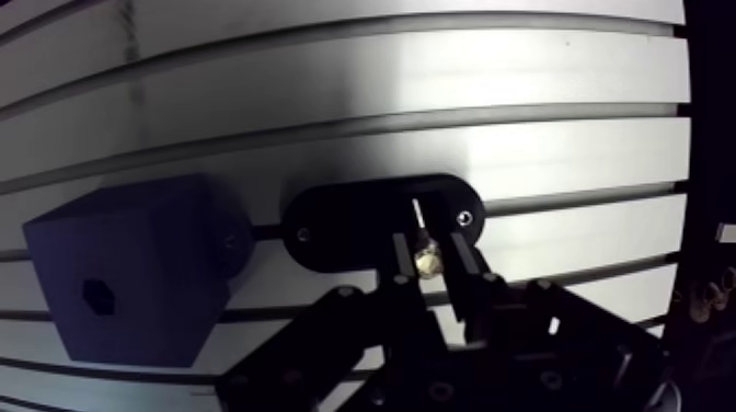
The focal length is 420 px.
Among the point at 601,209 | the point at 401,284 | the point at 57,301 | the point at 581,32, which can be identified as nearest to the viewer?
the point at 401,284

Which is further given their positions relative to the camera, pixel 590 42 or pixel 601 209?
pixel 601 209

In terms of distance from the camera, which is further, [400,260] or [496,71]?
[496,71]

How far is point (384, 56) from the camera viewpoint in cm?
19.5

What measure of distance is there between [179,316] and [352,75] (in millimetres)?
138

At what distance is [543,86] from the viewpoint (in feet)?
0.646

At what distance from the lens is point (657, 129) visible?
200 millimetres

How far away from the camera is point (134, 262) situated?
154mm

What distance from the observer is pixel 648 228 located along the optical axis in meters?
0.218

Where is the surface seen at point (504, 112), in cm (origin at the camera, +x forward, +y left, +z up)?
(20.8, -8.0, 5.2)

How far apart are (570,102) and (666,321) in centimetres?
19.1

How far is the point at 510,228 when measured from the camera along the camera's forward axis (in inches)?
8.63

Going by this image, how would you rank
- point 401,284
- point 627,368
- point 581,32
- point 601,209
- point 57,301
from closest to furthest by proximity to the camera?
point 627,368, point 401,284, point 57,301, point 581,32, point 601,209

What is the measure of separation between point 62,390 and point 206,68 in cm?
28.7

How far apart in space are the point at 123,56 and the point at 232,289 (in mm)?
147

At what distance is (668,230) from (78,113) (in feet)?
1.228

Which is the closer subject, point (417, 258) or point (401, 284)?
point (401, 284)

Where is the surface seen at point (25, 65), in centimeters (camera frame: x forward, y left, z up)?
(19.4, 20.6, 9.2)

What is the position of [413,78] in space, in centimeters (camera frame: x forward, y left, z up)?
(19.8, -3.0, 6.5)

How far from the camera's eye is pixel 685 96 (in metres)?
0.193

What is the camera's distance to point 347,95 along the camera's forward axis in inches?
7.92

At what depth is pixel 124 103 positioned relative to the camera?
0.203 m

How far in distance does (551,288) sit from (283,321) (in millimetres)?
159
